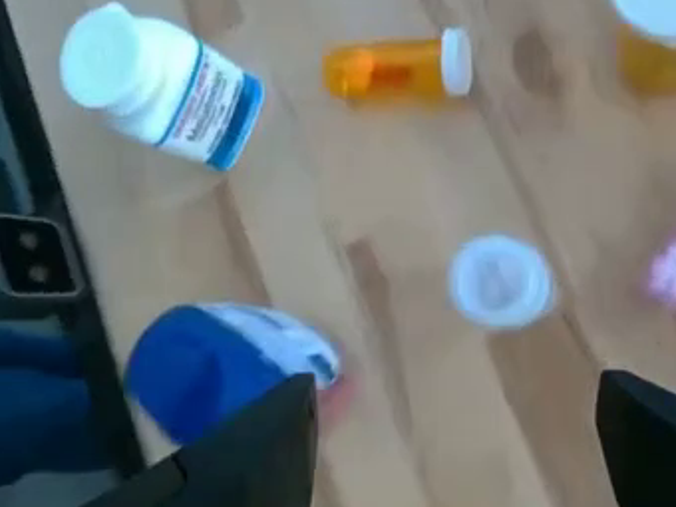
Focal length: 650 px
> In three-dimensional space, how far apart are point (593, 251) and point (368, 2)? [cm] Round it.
Approx. 15 cm.
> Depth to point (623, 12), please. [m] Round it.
Approx. 0.20 m.
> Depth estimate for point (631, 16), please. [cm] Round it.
Approx. 20 cm.
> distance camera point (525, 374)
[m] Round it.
Approx. 0.26 m.
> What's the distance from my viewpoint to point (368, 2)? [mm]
Approx. 303 mm.
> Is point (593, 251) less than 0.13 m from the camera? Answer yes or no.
No.
